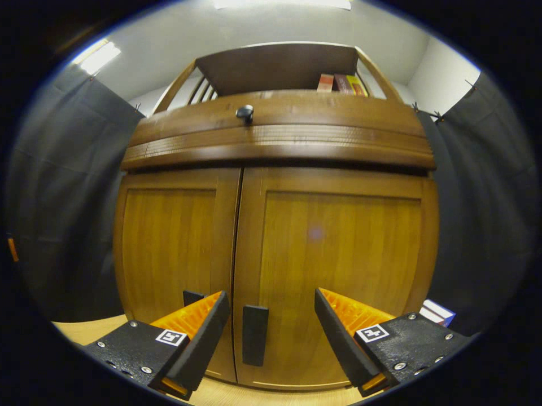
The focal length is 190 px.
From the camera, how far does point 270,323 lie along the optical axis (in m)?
0.186

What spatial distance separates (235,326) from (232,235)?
0.150 metres

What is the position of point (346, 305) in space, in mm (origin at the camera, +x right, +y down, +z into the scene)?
(56, 84, 103)

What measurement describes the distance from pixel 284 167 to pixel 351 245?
0.460ft

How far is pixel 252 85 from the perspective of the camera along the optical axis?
62.5 cm

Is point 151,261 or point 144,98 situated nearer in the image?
point 151,261

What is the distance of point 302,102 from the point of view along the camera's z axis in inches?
9.30

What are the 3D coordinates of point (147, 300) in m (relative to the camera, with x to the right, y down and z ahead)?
(-0.223, 0.199, 0.222)

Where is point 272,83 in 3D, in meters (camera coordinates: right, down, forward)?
(0.013, -0.576, 0.604)

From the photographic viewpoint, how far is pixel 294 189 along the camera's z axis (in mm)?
219

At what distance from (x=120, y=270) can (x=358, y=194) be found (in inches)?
17.40

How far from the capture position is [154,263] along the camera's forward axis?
0.231 m

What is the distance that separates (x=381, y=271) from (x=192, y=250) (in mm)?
251

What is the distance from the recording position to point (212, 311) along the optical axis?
105 mm

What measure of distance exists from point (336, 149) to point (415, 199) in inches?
5.37

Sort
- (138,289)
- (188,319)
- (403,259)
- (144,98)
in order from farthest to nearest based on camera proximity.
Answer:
(144,98), (138,289), (403,259), (188,319)

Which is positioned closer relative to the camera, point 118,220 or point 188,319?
point 188,319

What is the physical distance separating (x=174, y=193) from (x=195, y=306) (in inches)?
7.78

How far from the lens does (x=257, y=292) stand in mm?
198

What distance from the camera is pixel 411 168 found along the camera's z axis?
19.8 centimetres

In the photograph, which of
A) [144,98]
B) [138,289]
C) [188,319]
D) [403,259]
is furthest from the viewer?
[144,98]

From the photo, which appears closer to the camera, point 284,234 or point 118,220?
point 284,234

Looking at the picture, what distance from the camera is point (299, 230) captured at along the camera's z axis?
0.207 meters
